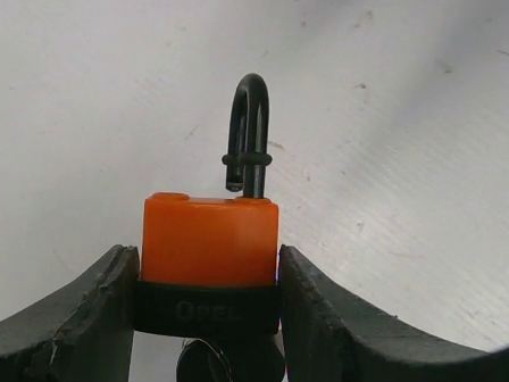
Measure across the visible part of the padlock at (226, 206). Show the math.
Physical size ~ 4.0 cm
Edges: (144, 206), (276, 206)
Size in the image = 276 - 144 = 132 px
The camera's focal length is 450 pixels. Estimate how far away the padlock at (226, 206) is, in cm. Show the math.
Depth = focal length * physical size / size in the image = 450 * 4.0 / 132 = 13.6 cm
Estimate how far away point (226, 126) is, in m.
0.23
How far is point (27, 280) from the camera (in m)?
0.23
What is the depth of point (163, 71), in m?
0.25
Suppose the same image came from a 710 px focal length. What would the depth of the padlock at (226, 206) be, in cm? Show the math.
Depth = focal length * physical size / size in the image = 710 * 4.0 / 132 = 21.5 cm
